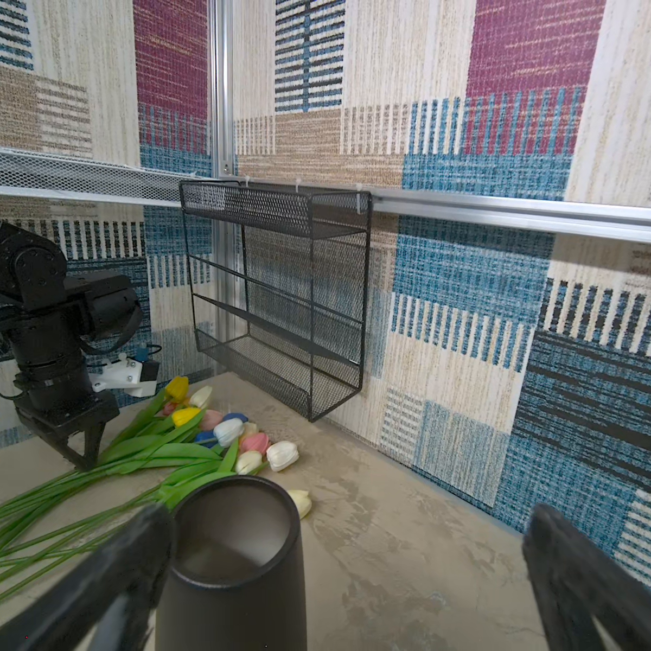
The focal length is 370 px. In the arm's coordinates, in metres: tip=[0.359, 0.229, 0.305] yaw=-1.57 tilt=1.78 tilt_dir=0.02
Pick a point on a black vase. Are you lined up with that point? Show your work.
Black vase: at (233, 588)
Where the gripper would land, going straight down: below the picture
Gap right in the picture ≈ -0.043 m
Gap up in the picture ≈ 0.051 m
Picture right, in the arm's axes = (cos(yaw), sin(yaw)) = (cos(-1.57), sin(-1.57)) = (0.001, -1.000)
Picture up, in the arm's axes = (-sin(yaw), cos(yaw)) = (1.000, 0.001)
Move = gap right · picture right + gap up · picture up = -0.043 · (0.001, -1.000) + 0.051 · (1.000, 0.001) = (0.051, 0.043) m
Goal = tip + move = (0.359, 0.229) + (0.051, 0.043) = (0.410, 0.272) m
Distance to move = √(0.051² + 0.043²) = 0.067 m
Lined up (within 0.02 m)? 0.067 ≥ 0.02, so no
